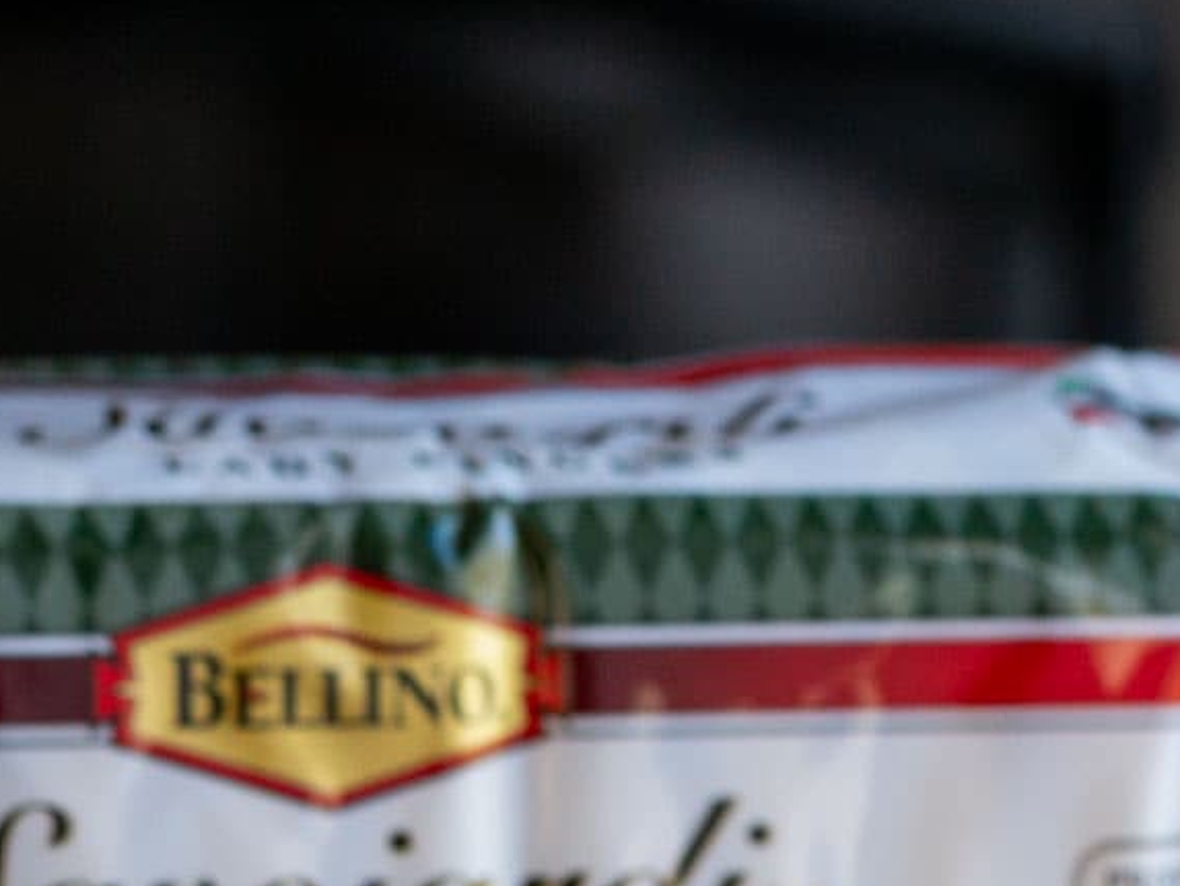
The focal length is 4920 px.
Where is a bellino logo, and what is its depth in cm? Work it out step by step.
Position in the image: (328, 687)
Edges: (99, 691), (559, 680)
Size in pixels = sqrt((559 - 99)^2 + (691 - 680)^2) = 460 px
True size: about 5.6 cm
Depth = focal length * true size / size in pixels = 4920 * 5.6 / 460 = 59.9 cm
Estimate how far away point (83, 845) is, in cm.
60.3
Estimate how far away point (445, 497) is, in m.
0.603
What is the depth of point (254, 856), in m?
0.606
